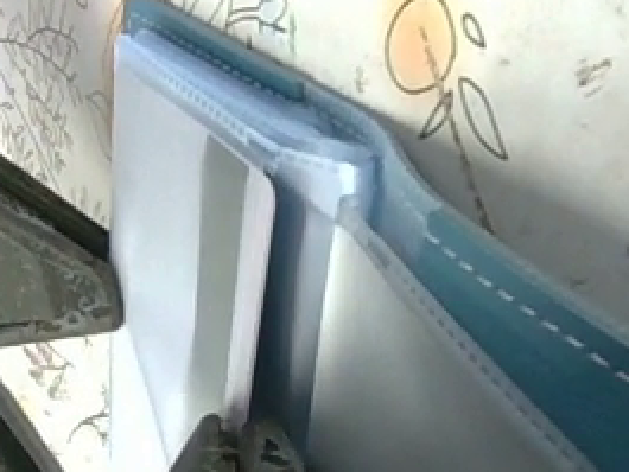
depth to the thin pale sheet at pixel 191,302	15.6 cm
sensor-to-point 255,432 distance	13.4 cm
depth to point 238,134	14.0 cm
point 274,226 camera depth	13.5 cm
